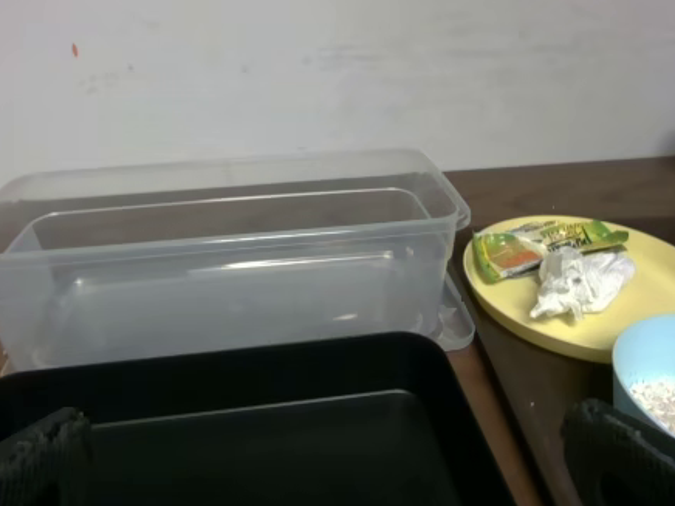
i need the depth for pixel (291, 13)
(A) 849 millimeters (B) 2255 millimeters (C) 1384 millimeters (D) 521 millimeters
D
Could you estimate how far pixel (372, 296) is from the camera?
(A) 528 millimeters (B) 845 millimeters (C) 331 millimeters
C
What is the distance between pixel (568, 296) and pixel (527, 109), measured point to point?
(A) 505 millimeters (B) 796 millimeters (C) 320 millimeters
C
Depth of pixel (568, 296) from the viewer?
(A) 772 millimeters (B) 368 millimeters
B
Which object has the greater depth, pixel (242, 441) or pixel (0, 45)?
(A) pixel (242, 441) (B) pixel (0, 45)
B
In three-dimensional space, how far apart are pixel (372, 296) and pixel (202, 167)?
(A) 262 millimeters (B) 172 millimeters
B
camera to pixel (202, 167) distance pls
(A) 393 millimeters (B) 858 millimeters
A
